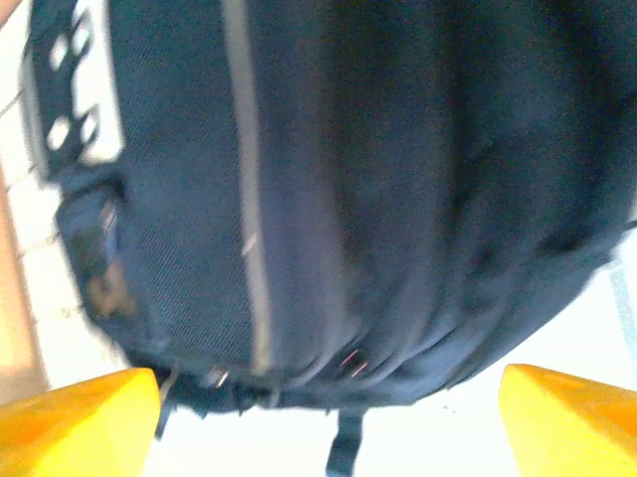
- What's the hand-relative offset to the dark strap seen at [345, 444]? Use centimeters. Answer in JSON. Use signs: + is left and up and forward.
- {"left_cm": -1.8, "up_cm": -19.6, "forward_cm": 12.8}
- Please find the distance between the backpack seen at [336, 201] and the gripper's fingertips. Use centimeters. Answer in JSON.
- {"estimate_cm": 9.1}
